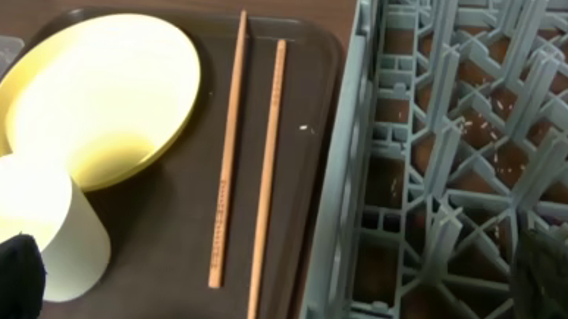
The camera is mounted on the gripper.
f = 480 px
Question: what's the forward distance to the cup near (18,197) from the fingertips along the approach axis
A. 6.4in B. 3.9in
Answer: A

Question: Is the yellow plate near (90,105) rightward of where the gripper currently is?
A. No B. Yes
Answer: A

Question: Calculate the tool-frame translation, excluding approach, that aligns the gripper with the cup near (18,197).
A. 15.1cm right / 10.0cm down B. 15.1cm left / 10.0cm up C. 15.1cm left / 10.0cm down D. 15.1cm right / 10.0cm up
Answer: C

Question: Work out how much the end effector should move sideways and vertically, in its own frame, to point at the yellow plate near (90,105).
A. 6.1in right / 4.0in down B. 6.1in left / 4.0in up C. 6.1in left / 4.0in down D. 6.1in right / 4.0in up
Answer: C

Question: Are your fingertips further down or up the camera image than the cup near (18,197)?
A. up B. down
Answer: B

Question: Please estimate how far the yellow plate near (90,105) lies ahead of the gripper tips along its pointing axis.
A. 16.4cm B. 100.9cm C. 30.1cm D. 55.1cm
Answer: C

